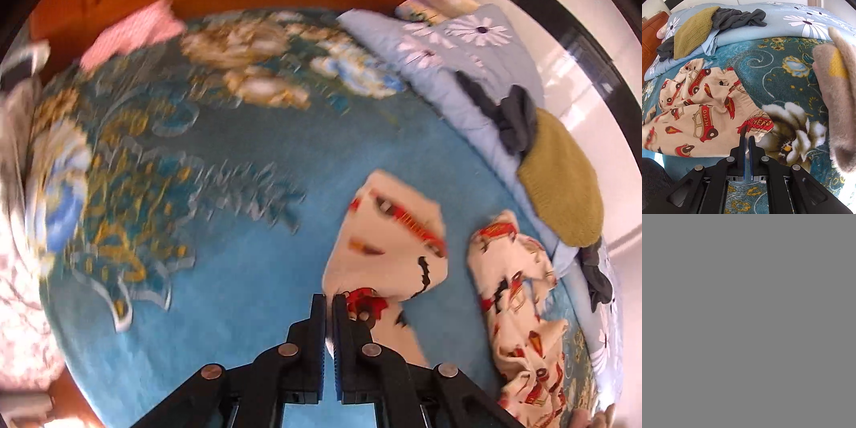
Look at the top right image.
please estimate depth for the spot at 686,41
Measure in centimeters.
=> The spot at 686,41 sits about 31.1 centimeters away.
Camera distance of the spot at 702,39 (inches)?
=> It's 12.4 inches away.
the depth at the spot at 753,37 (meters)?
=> It's about 0.314 meters away.
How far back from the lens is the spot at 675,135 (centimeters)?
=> About 16.2 centimeters from the camera.
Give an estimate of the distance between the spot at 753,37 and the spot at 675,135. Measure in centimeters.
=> I get 39.1 centimeters.
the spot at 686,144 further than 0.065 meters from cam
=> Yes
